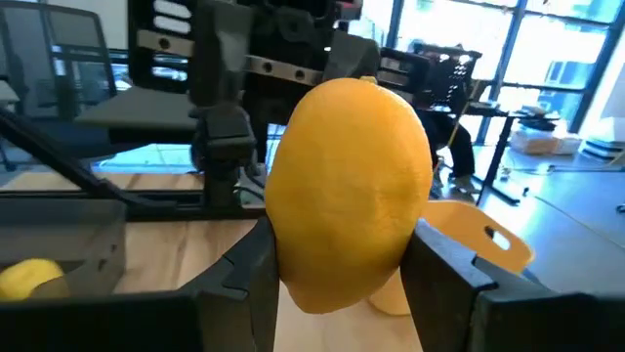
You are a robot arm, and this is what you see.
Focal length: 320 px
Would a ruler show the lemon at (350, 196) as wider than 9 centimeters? Nope
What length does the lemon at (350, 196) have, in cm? 7.1 centimeters
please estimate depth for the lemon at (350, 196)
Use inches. 3.3 inches
